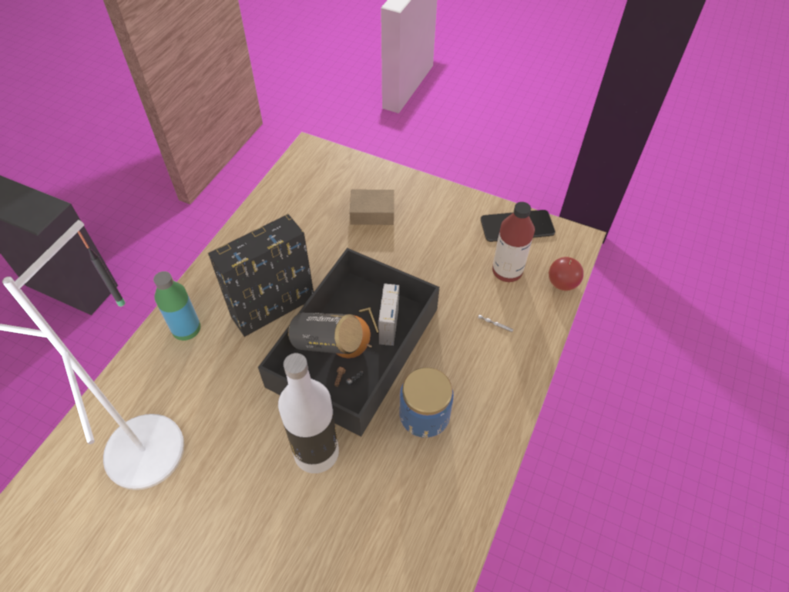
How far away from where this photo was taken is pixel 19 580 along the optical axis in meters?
0.968

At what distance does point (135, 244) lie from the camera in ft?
8.013

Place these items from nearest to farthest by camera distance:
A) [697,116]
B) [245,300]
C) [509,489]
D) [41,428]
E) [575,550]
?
[509,489] < [245,300] < [575,550] < [41,428] < [697,116]

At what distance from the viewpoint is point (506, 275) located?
1.282m

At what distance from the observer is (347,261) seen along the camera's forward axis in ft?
4.172

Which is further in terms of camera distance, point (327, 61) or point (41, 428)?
point (327, 61)

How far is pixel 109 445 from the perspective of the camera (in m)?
1.078

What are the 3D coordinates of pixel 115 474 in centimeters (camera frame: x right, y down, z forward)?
(-45.4, 29.0, 104.9)

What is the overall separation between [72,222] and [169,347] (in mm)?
1049

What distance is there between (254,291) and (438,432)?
0.404 meters

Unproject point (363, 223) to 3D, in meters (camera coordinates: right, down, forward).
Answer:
(-0.067, -0.155, 1.383)

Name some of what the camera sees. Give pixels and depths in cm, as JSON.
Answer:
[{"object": "box", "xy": [388, 314], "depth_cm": 115.2}]

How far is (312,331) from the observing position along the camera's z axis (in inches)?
42.67

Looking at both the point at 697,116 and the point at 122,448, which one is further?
the point at 697,116

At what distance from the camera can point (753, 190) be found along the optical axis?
2.633 metres

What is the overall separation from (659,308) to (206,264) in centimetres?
164.5

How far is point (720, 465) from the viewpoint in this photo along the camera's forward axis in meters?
1.954

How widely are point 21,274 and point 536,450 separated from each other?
6.035 ft
